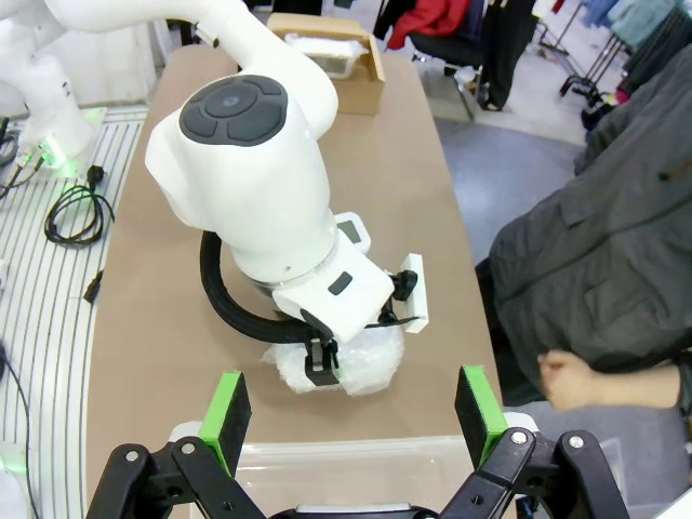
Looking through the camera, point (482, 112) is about 2.31 m away.
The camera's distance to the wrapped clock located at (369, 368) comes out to 0.45 m.
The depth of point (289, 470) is 0.45 m.
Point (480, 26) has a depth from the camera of 2.02 m.
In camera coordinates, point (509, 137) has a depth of 2.24 m.
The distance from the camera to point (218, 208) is 0.23 m.
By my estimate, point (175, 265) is 0.55 m from the camera.
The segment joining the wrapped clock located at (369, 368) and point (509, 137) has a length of 2.25 m.
